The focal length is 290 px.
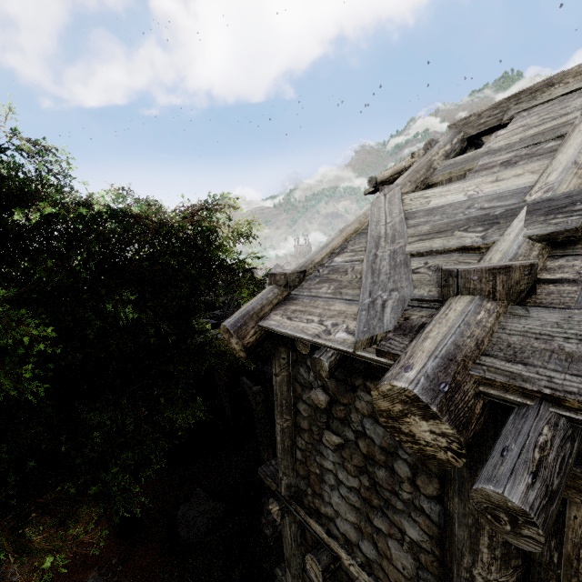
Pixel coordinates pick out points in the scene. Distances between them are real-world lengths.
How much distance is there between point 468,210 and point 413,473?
268cm

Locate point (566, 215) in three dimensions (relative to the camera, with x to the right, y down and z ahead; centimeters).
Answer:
(191, -53, 202)

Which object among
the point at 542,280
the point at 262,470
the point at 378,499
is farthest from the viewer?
the point at 262,470

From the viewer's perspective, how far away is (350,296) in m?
2.92

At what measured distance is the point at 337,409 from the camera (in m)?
3.40

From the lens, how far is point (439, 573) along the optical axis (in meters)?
2.49

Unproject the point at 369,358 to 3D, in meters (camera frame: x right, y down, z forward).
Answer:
(0.56, 0.48, 2.08)

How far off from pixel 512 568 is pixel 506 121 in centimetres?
621

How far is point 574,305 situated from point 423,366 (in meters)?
0.90

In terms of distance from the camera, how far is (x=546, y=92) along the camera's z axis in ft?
16.1

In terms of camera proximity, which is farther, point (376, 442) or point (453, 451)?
point (376, 442)

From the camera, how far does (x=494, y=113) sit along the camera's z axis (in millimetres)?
5586

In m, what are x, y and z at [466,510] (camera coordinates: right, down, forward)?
(1.25, 1.57, 2.07)

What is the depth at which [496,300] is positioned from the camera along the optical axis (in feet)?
5.81

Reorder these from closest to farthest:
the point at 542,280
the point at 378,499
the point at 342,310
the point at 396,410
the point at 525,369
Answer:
the point at 525,369
the point at 396,410
the point at 542,280
the point at 342,310
the point at 378,499

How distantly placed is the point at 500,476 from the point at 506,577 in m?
1.65

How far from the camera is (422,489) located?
2.55 meters

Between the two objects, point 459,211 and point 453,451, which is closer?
point 453,451

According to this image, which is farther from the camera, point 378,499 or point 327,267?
point 327,267

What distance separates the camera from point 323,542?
3.67 meters

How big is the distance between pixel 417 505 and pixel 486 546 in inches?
25.6

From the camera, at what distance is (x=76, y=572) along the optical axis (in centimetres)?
980

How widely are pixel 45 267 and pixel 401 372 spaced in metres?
7.00
